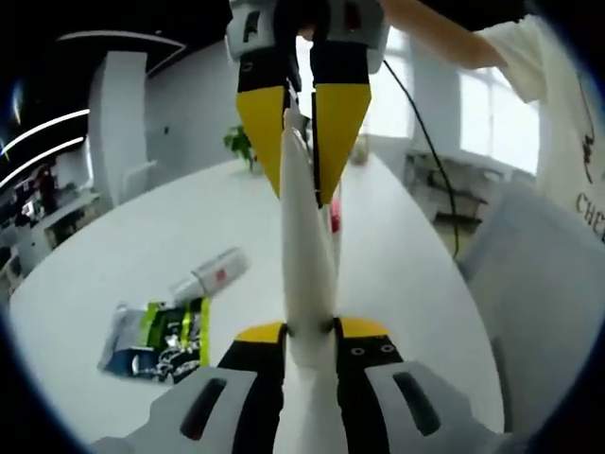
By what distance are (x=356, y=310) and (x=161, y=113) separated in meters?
3.679

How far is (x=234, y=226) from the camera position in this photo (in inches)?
16.19

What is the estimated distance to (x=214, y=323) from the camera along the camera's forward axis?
190 mm

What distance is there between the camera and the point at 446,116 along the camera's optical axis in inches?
66.15

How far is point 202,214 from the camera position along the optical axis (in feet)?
1.582

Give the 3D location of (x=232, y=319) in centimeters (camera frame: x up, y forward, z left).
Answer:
(-10.5, 20.0, 8.5)

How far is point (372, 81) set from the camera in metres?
1.743

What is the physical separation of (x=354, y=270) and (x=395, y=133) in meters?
2.231

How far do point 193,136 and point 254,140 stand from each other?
3.073 meters

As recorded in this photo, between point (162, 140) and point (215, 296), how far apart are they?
3.460 m

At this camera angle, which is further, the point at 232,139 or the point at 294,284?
the point at 232,139

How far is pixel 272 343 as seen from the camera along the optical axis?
78mm

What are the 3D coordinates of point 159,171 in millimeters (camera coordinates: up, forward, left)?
(936, 2666, 2526)

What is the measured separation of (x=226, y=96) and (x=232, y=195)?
2.300 metres

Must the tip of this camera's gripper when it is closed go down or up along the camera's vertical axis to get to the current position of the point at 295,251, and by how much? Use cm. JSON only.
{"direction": "up", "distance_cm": 4.1}

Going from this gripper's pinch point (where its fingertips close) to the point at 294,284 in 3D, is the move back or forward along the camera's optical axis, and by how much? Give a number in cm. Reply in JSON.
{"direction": "back", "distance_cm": 4.2}

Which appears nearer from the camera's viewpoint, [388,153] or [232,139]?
[232,139]

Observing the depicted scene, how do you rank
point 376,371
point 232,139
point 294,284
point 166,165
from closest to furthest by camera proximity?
point 376,371
point 294,284
point 232,139
point 166,165

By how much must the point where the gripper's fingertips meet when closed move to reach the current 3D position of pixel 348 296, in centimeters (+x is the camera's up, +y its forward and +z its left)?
(-3.5, 10.8, -5.3)

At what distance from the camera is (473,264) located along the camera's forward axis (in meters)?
0.234

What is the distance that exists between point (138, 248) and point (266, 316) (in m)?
0.349

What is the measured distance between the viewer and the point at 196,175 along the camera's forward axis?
3.429 feet

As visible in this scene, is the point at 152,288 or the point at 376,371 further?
the point at 152,288

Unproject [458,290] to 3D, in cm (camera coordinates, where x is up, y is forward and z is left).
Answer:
(-9.0, 21.3, -21.2)

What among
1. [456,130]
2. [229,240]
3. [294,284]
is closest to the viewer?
[294,284]

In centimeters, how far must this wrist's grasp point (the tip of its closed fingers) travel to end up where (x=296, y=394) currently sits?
9.1

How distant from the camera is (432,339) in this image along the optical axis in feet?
0.521
